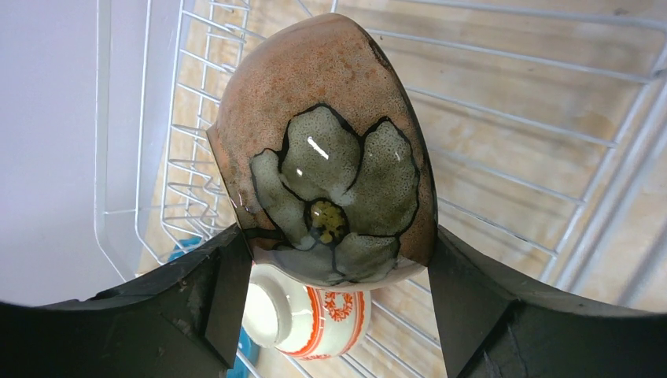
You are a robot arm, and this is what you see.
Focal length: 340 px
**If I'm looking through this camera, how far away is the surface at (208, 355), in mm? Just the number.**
95

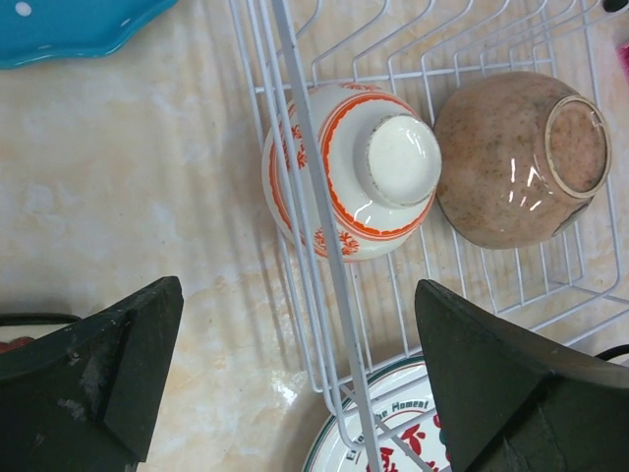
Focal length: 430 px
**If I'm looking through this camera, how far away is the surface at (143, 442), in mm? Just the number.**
114

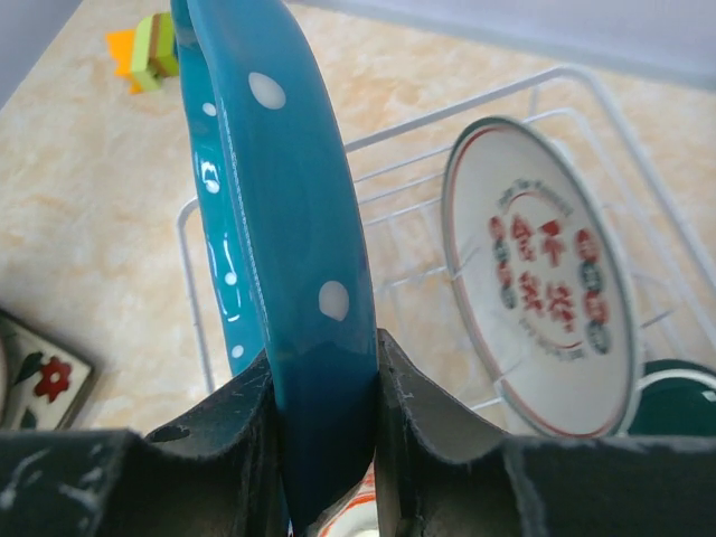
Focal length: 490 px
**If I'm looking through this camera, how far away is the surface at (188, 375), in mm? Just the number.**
420

